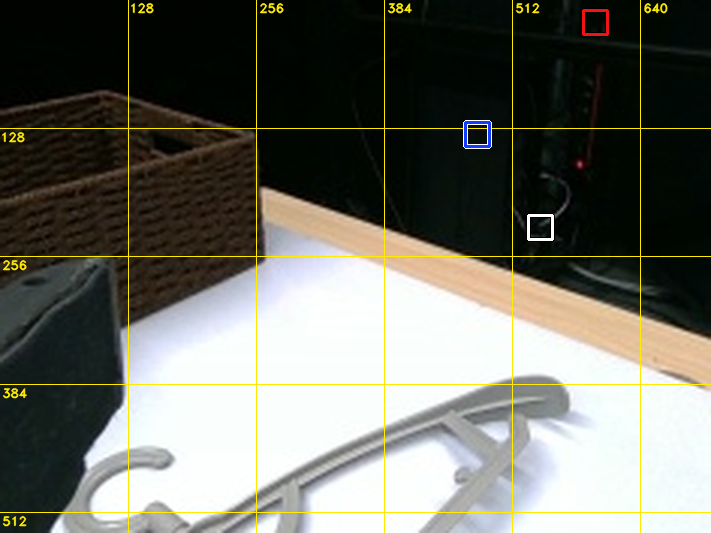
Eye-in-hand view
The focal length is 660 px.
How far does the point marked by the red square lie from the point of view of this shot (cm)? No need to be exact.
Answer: around 172 centimetres
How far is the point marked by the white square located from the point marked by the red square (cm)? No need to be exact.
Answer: around 57 centimetres
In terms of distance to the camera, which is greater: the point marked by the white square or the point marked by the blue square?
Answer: the point marked by the white square
